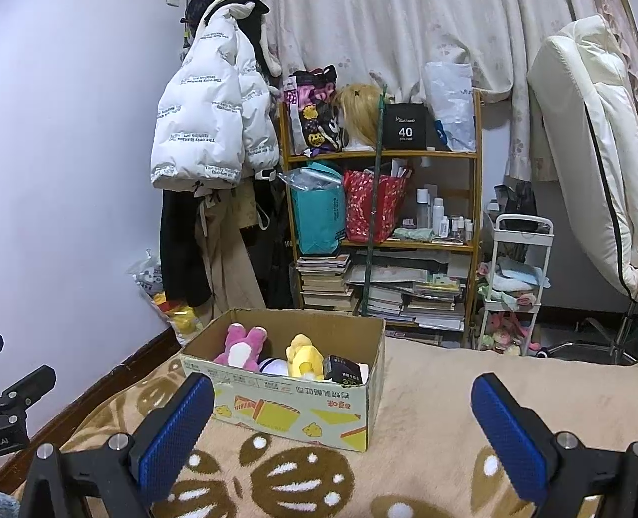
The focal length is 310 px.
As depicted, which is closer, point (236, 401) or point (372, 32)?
point (236, 401)

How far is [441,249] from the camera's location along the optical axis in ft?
3.343

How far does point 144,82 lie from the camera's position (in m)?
1.050

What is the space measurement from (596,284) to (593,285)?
1.5 cm

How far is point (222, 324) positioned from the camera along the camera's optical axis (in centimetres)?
44.7

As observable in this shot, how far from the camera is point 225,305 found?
122.5cm

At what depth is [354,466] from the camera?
291mm

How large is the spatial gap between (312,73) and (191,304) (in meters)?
0.970

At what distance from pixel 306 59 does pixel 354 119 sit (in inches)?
16.61

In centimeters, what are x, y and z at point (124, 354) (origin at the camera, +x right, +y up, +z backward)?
(-85.3, -38.6, -109.1)

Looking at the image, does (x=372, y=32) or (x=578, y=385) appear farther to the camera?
(x=372, y=32)

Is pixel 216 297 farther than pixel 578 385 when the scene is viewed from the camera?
Yes

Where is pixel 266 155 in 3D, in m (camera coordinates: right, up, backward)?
(-0.181, 0.355, -1.002)

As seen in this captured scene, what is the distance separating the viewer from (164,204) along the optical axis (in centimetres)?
103.9

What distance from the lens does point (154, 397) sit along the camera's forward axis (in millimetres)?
437

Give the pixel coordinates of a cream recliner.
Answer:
(608,165)

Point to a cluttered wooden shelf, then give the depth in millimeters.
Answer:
(379, 155), 951 millimeters

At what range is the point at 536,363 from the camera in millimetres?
407

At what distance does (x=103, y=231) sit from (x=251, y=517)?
1.159 metres
